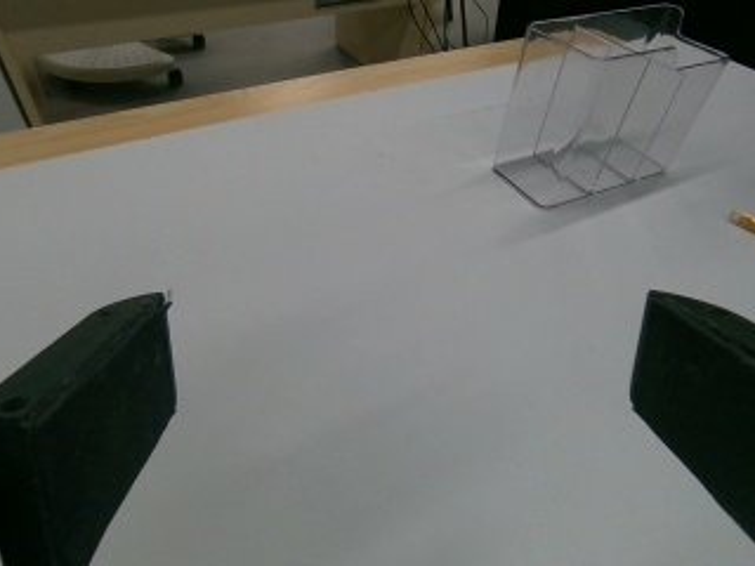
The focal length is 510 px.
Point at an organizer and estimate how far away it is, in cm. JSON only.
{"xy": [614, 83], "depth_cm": 28.7}
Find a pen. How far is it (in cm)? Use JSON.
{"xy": [746, 220], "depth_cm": 33.5}
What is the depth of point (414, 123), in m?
0.423
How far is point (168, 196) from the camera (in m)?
0.338
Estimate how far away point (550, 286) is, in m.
0.290
